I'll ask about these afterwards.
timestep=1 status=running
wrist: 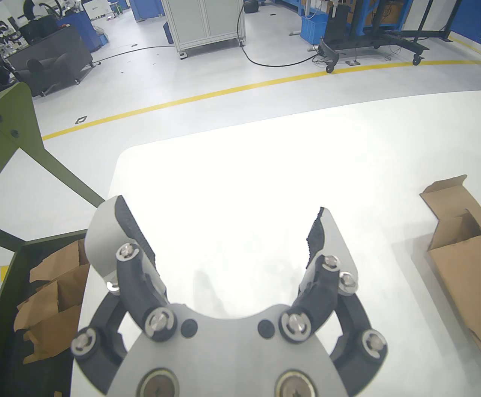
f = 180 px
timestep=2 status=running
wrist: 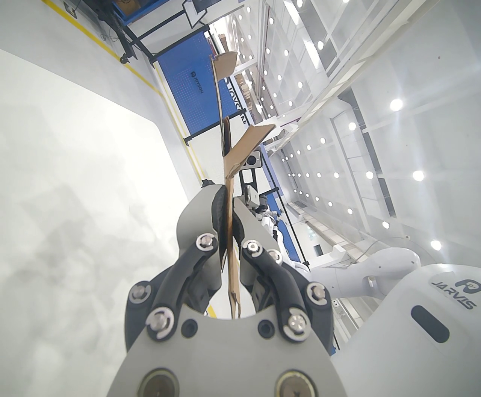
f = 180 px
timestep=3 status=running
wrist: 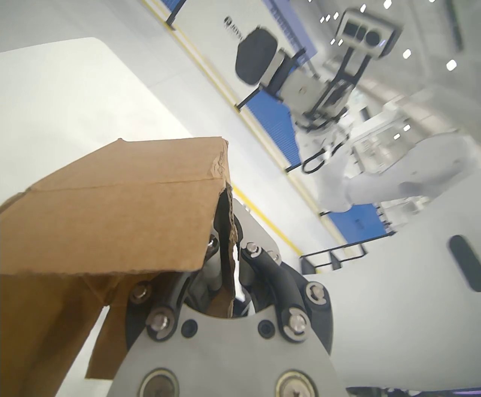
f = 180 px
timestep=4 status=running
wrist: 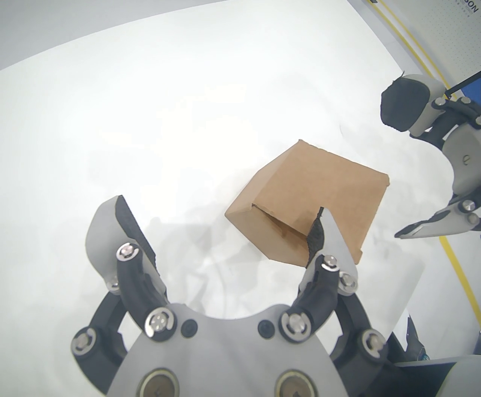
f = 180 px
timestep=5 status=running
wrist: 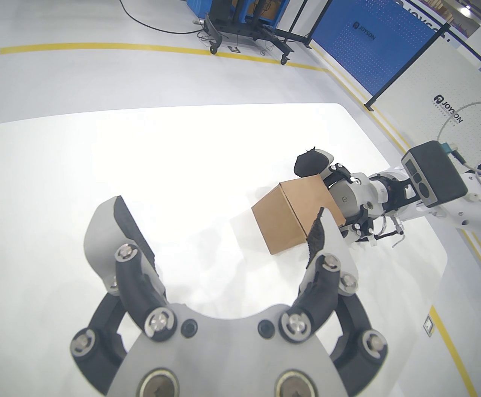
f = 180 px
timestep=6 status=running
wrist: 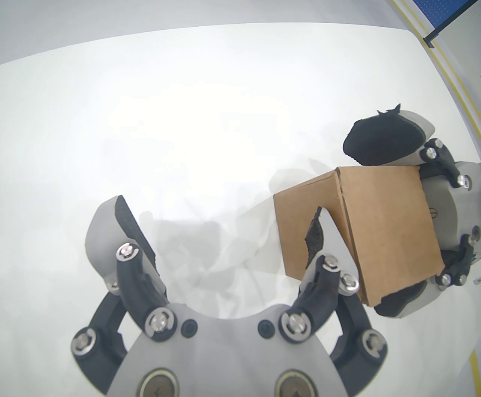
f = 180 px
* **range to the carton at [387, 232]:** 0.11 m
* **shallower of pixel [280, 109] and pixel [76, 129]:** pixel [76, 129]
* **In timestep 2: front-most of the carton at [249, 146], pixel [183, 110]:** the carton at [249, 146]
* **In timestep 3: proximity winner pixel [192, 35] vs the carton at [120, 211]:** the carton at [120, 211]
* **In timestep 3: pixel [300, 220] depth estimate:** 2.77 m
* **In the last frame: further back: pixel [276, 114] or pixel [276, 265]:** pixel [276, 114]
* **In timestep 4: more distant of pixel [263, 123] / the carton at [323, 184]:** pixel [263, 123]
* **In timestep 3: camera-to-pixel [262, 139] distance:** 3.10 m
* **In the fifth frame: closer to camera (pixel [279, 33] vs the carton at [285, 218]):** the carton at [285, 218]
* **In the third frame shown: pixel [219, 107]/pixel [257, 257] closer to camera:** pixel [257, 257]
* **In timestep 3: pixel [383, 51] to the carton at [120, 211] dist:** 0.31 m
